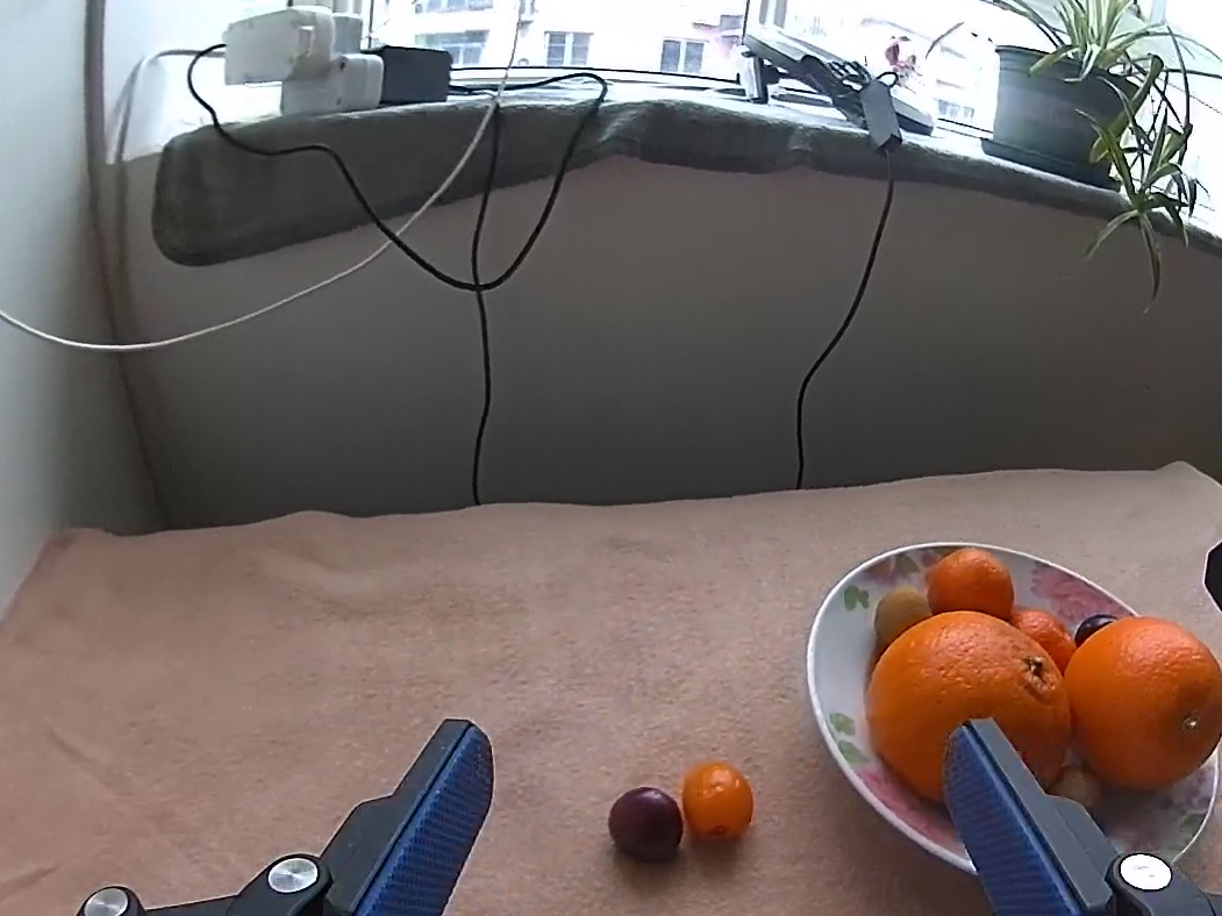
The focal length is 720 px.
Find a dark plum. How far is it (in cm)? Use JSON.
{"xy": [647, 821], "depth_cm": 20.8}
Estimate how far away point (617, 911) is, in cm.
19.7
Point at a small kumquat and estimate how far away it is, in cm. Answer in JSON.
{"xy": [716, 801], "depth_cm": 21.5}
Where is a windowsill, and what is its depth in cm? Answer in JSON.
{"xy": [617, 127], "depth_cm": 37.0}
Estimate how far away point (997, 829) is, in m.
0.091
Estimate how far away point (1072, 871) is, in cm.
7.2
